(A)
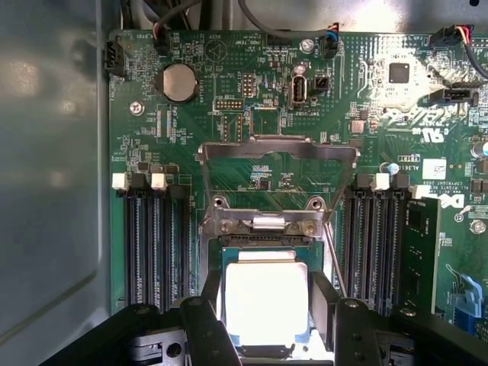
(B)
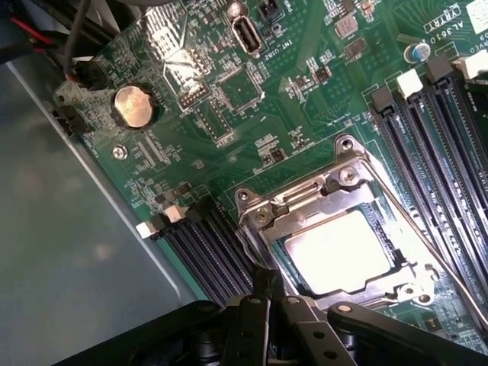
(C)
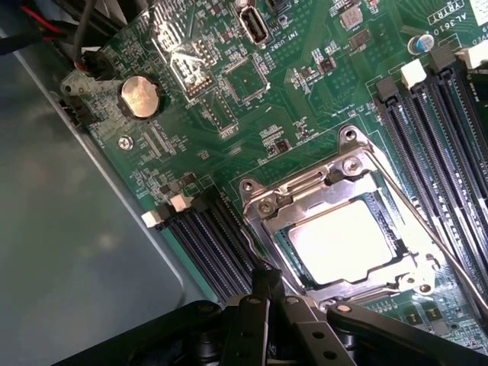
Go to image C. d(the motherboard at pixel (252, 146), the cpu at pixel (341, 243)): 6.7 cm.
